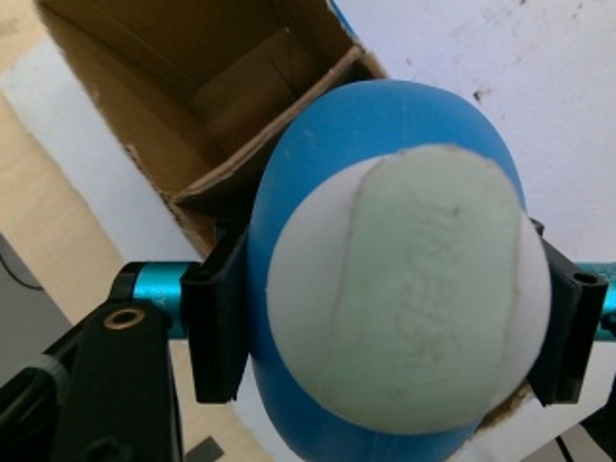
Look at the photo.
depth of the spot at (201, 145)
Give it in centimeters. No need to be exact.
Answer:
27 cm
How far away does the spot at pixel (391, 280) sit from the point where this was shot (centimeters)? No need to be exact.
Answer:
6 cm
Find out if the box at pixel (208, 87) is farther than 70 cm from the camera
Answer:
no
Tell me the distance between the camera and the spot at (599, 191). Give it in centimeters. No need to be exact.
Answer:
30 cm
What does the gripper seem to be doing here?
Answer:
It seems to be picking up or placing a rounded object held between its jaws.
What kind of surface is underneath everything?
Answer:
A white sheet or board on light wood
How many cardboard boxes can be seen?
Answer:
There is one cardboard box.
